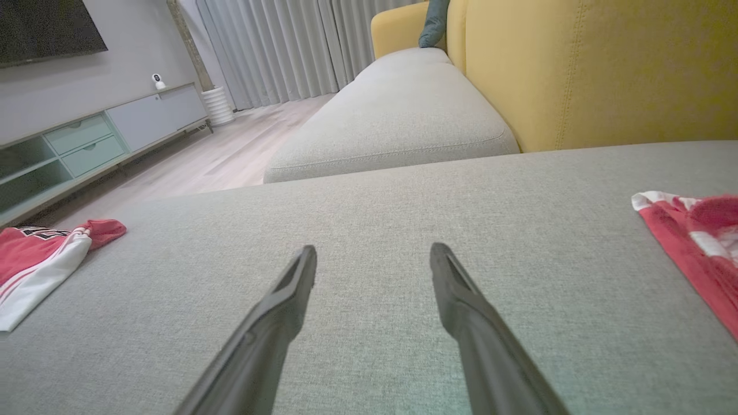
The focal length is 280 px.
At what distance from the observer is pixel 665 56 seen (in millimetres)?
357

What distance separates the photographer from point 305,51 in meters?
3.36

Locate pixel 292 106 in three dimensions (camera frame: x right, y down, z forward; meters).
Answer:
(-0.905, -1.471, 3.343)

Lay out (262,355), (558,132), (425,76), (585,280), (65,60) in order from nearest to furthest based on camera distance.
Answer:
(262,355)
(585,280)
(558,132)
(425,76)
(65,60)

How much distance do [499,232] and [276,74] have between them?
13.357ft

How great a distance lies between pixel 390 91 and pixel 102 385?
35.98 inches

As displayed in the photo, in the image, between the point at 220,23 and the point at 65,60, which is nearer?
the point at 65,60

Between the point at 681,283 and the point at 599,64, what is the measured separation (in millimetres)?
372

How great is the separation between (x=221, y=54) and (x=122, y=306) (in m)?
4.31

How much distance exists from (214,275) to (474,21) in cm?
125.0

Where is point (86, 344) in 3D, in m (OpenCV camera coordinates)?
(-0.231, 0.093, 0.221)

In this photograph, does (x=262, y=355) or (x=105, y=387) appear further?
(x=105, y=387)

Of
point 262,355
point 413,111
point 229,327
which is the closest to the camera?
point 262,355

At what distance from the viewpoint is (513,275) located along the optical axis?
191 mm

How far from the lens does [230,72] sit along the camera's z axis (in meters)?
3.61

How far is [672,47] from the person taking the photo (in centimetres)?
34.9

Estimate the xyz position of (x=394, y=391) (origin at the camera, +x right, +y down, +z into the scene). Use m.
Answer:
(0.013, 0.085, 0.149)

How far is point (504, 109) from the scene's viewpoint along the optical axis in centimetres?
67.0

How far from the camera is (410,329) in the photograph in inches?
6.85

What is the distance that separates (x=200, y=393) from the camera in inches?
2.25

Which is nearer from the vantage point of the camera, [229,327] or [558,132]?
[229,327]

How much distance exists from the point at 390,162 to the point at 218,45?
160.57 inches

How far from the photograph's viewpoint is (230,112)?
126.86 inches
